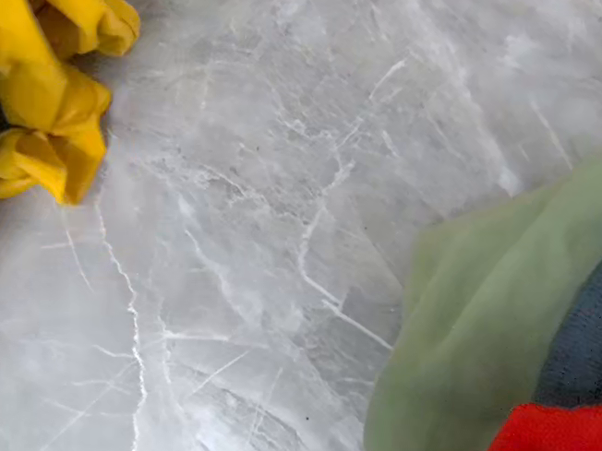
Q1. What's the depth to pixel <469, 447>?
A1. About 18.8 centimetres.

Q2. Out of pixel <138, 45> and pixel <41, 255>, which one is the farther away?
A2. Pixel <138, 45>.

Q3. camera to pixel <368, 319> longer than camera to pixel <511, 420>?
A3. Yes.

Q4. Estimate how far from the lens pixel <32, 230> is.
A4. About 29.6 centimetres.

Q5. 50 centimetres: is pixel <75, 395> farther than that from the camera?
A5. No.

Q6. I'm wondering how far pixel <32, 230> is from pixel <75, 395>.
A6. About 8.0 centimetres.

